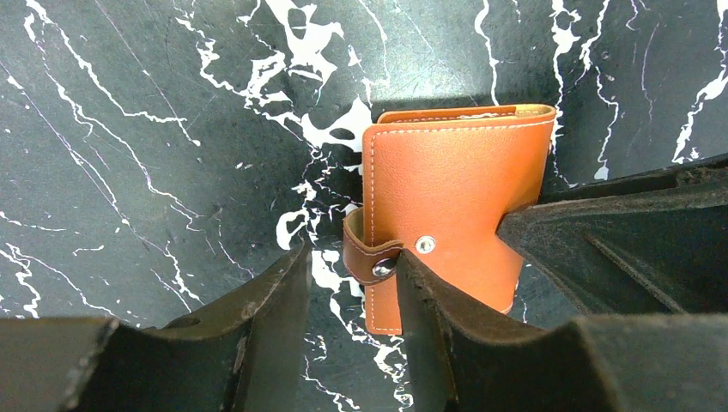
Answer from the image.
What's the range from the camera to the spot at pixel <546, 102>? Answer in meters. The spot at pixel <546, 102> sits about 0.155 meters away.
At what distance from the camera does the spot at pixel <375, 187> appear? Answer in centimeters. It's 14.2 centimeters away.
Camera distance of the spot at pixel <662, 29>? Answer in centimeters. 14.6 centimeters from the camera.
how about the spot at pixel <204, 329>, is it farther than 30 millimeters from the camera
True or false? True.
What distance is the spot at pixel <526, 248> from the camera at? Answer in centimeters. Approximately 14.6 centimeters.
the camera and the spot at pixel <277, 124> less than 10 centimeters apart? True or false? False.
